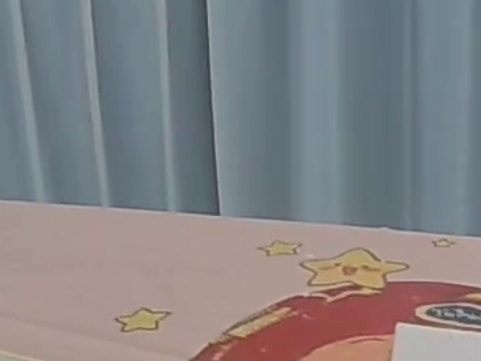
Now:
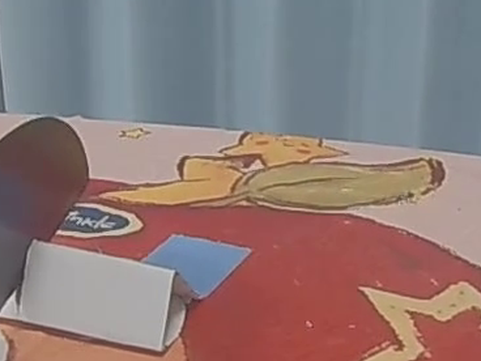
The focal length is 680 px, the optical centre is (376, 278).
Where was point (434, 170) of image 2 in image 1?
out of view
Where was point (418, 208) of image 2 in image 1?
out of view
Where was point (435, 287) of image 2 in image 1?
out of view
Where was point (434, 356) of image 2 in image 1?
out of view
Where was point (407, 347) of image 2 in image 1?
out of view
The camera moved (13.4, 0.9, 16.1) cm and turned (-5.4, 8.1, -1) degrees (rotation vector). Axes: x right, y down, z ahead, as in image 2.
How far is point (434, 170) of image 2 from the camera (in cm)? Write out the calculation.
Same point in image 1: out of view, so can't triangulate
Depth by eye ≈ 38.5 cm
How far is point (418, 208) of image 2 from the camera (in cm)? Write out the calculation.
Same point in image 1: out of view, so can't triangulate
Depth by eye ≈ 33.4 cm
